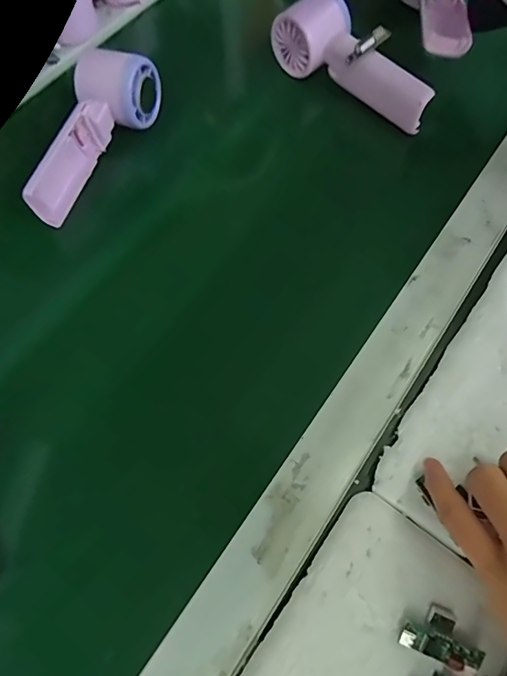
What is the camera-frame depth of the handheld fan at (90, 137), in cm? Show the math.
Edge pixels: (132, 53), (57, 228)
Physical span parallel to the image plane ≈ 16.1 cm
Apparent span = sqrt((132 - 57)^2 + (228 - 53)^2) = 190 px
Focal length ≈ 430 px
Distance from the camera = focal length * physical span / apparent span = 430 * 16.1 / 190 = 36.4 cm
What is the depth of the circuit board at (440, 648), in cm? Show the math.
Edge pixels: (400, 631), (480, 667)
Physical span parallel to the image plane ≈ 4.4 cm
Apparent span = sqrt((480 - 400)^2 + (667 - 631)^2) = 88 px
Distance from the camera = focal length * physical span / apparent span = 430 * 4.4 / 88 = 21.5 cm
